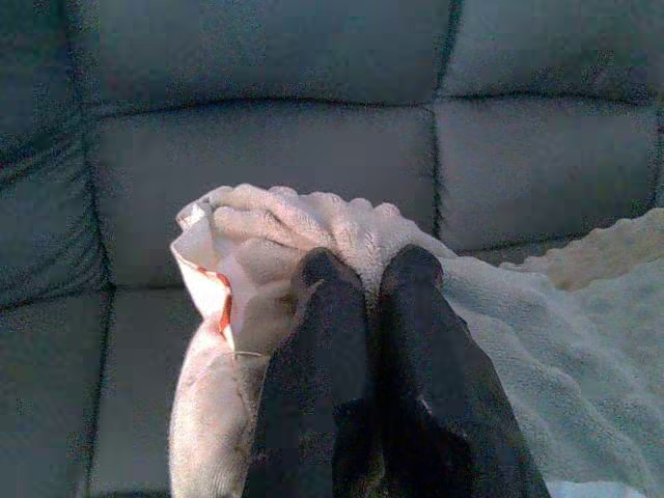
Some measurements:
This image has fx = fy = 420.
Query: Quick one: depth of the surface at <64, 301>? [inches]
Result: Around 22.5 in
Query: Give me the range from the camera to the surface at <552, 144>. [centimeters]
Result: Around 78.2 cm
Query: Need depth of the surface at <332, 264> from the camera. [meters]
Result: Around 0.089 m
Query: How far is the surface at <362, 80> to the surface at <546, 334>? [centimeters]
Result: Around 59.1 cm
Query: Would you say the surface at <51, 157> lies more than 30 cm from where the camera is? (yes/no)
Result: Yes
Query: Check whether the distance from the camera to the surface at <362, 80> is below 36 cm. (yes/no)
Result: No
